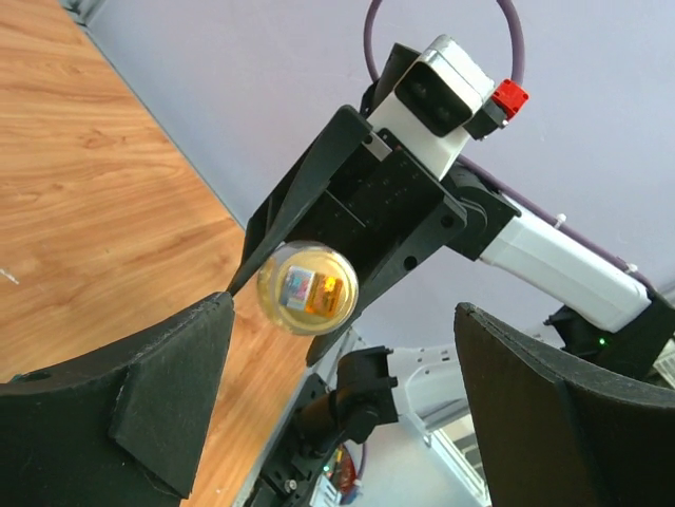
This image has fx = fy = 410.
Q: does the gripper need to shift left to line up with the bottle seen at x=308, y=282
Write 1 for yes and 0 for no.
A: 1
